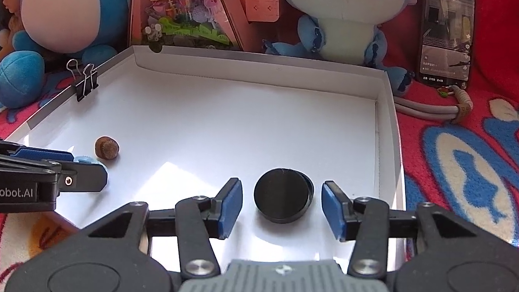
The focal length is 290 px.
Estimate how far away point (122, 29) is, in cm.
33.2
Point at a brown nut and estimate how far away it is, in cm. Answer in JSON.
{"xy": [107, 149], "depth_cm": 18.9}
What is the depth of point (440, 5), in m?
0.297
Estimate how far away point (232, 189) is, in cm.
12.0
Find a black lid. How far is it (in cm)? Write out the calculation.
Position in the image: (282, 192)
Opposite edges: (254, 196), (312, 196)
Apparent size = 312 − 254 = 58 px
Actual size ≈ 3.4 cm
Depth = focal length × actual size ÷ apparent size = 290 × 3.4 ÷ 58 = 17.0 cm
